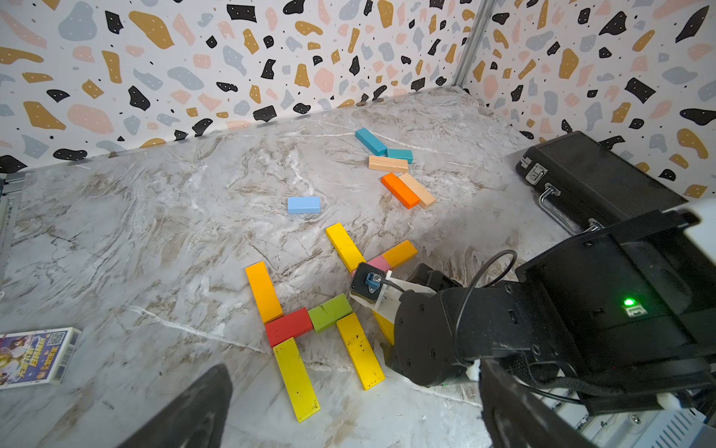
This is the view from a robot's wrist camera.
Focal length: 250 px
Q: Is the red block at x=292, y=325 inside 8 inches of the manipulator's finger tips? (yes/no)
A: no
Q: How long is a straight line from the fingertips to the yellow bar at x=304, y=402? In inches, please.
A: 10.1 inches
Q: Do you need to move left to be aligned with the green block at x=334, y=310? (yes/no)
A: yes
Q: In the direction the gripper is pointing, how far off is the green block at x=334, y=310? In inches, please.
A: 8.5 inches
